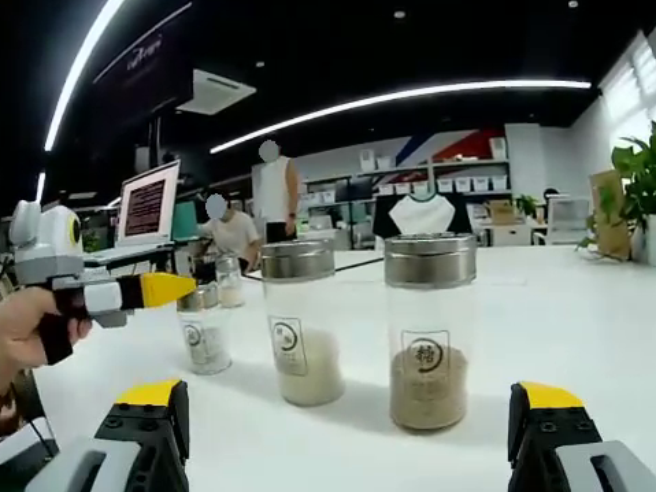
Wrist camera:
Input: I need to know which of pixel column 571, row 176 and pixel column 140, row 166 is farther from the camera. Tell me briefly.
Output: Pixel column 571, row 176.
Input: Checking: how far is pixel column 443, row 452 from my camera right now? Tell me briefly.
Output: 0.12 m from the camera.
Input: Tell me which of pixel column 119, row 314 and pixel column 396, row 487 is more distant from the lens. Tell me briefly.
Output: Farther: pixel column 119, row 314
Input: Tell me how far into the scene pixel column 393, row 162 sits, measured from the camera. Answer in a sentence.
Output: The depth is 5.05 m.
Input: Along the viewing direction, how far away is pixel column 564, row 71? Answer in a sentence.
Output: It's about 2.29 m away.
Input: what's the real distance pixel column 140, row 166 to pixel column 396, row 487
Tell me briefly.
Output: Roughly 2.24 m.
